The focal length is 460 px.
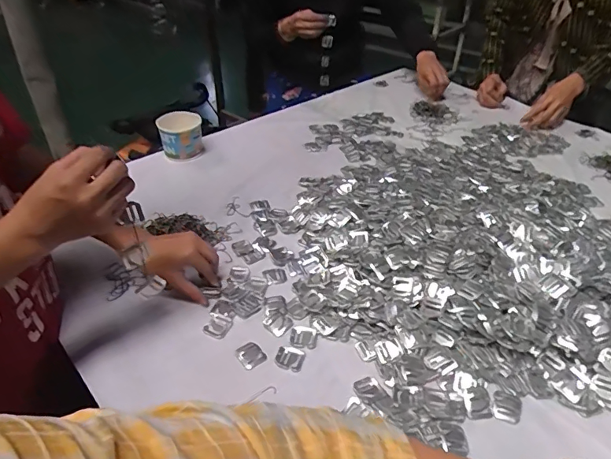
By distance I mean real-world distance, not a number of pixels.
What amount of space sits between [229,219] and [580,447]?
589mm

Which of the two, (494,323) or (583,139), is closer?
(494,323)

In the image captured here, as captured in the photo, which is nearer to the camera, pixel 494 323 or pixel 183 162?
pixel 494 323

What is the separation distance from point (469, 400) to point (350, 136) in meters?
0.685

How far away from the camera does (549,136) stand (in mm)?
1056

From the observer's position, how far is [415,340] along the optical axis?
0.581 meters

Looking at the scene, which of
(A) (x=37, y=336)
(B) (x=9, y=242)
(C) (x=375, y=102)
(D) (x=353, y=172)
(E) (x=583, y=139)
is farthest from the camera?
(C) (x=375, y=102)

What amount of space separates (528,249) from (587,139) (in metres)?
0.588

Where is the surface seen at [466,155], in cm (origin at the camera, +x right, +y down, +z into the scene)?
(35.0, -16.0, 98.9)

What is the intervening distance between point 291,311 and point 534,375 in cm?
31.6

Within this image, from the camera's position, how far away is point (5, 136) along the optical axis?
570mm

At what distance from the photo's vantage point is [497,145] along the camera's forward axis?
1038 mm

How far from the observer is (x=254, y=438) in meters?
0.275

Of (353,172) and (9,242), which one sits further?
(353,172)

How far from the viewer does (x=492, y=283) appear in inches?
24.41

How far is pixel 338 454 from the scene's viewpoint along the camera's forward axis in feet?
1.006

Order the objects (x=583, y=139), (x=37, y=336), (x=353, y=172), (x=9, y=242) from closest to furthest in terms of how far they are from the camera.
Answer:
(x=9, y=242), (x=37, y=336), (x=353, y=172), (x=583, y=139)

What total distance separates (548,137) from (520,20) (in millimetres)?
474

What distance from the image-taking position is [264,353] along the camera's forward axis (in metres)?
0.583

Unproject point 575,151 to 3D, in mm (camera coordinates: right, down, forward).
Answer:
(600, -174, 1014)

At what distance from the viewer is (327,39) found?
126.5 cm

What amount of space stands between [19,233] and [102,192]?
0.083 metres

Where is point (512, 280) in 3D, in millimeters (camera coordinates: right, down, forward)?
(280, 69, 617)
